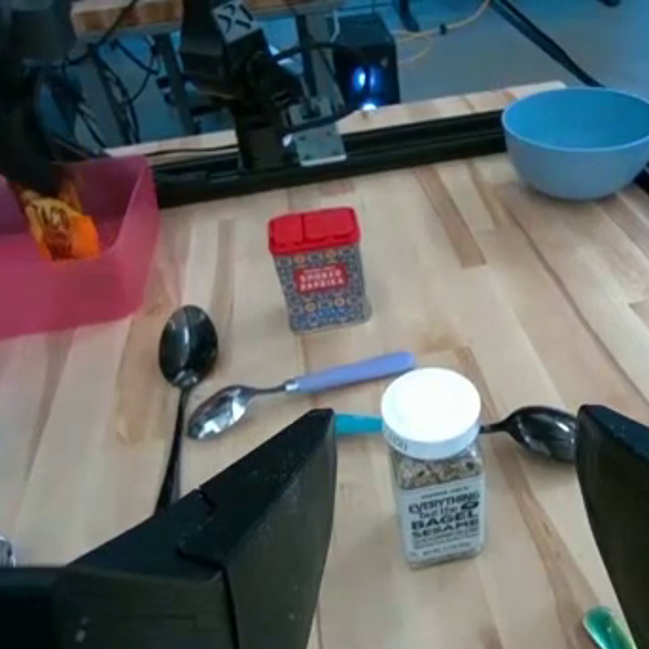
Is the width of the jar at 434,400 small enough for fingers that open to 1.7 centimeters? Return a boolean. False
Would the container at 311,237 turn out too wide for fingers spreading to 4 centimeters? Return a boolean. True
What horizontal direction, left or right, takes the jar to the container at 311,237 in this picture? Left.
Which way, up or down in the image, would the jar have to slide to end up at the container at 311,237? Up.
Using the container at 311,237 as the baseline, is the jar farther from the camera or closer to it? Closer.
